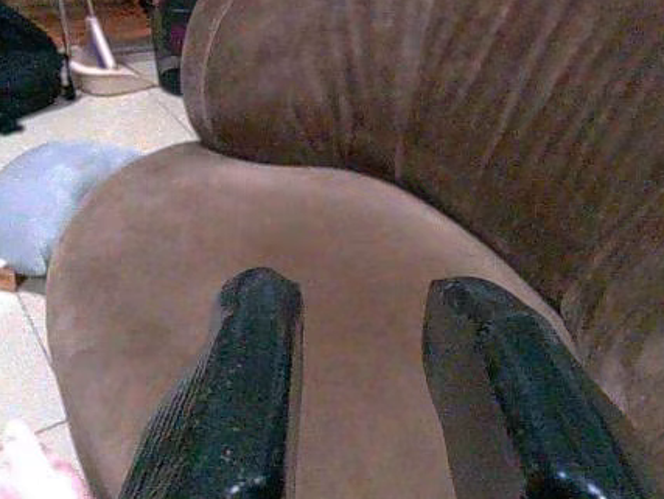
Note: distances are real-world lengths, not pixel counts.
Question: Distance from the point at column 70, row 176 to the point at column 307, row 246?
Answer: 69.3cm

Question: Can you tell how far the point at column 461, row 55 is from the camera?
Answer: 75.1cm

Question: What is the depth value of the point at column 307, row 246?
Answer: 68.2cm

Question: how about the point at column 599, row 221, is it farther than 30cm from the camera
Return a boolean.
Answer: True

